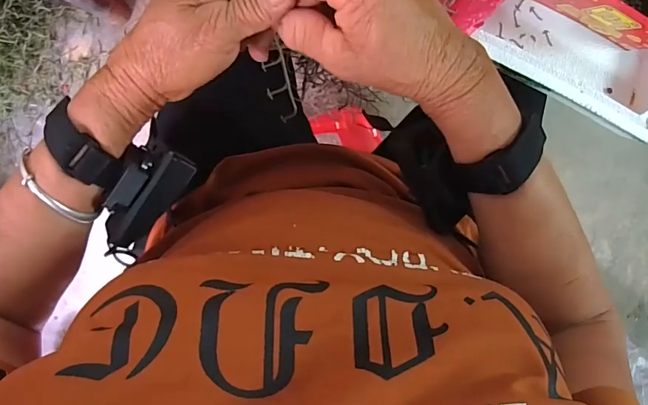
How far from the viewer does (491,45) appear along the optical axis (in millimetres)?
404

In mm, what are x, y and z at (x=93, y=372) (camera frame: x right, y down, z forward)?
(-88, 67, 152)

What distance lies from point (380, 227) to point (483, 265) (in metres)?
0.08

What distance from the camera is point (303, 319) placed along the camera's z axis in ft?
0.62

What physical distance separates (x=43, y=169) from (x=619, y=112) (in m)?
0.54

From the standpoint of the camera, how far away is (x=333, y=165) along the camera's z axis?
358 millimetres

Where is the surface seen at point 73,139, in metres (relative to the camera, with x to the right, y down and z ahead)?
(-0.143, -0.038, 0.231)

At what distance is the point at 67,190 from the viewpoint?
239 millimetres

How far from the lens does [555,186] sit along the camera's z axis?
0.26 meters

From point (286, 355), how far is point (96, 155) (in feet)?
0.52

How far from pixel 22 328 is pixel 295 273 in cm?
18.1

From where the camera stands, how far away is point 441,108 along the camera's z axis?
23.9 cm

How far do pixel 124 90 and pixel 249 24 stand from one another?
0.08m

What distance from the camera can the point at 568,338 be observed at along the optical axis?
0.24 meters

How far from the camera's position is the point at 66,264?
262 millimetres

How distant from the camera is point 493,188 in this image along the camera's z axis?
255mm

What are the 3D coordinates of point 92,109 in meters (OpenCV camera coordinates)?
(-0.128, -0.054, 0.228)
